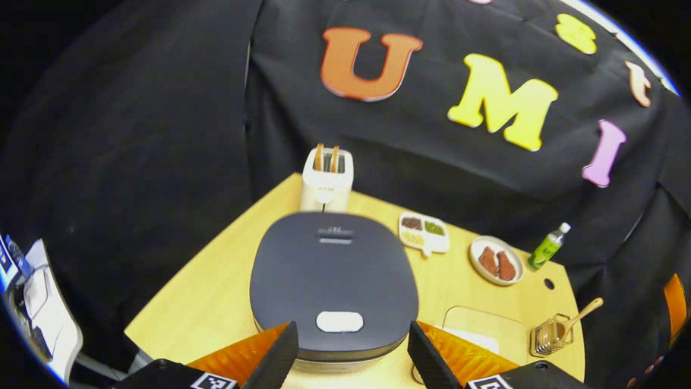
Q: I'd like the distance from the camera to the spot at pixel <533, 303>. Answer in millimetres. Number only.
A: 434
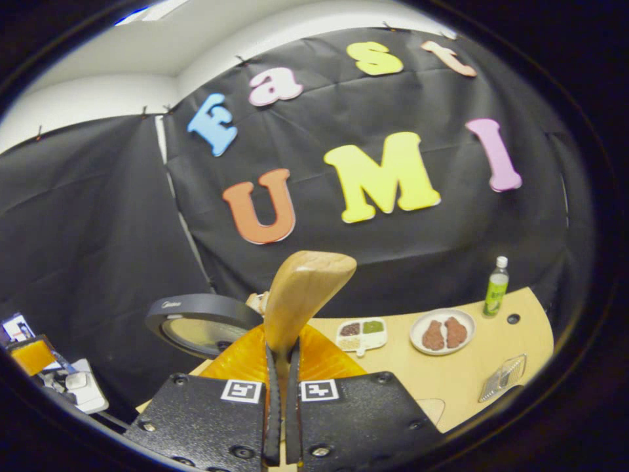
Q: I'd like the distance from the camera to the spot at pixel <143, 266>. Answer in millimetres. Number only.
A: 777
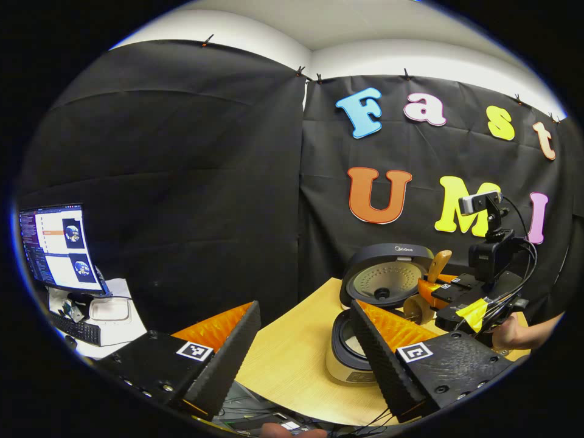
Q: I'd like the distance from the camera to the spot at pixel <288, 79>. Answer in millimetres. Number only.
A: 811
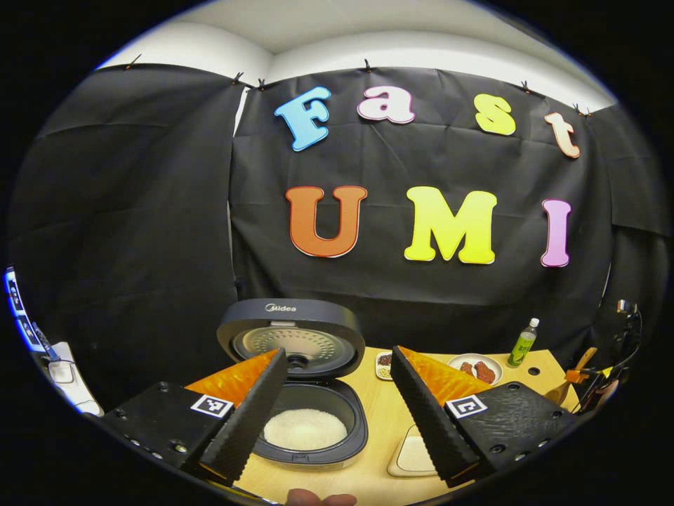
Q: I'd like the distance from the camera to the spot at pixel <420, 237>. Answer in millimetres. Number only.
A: 723
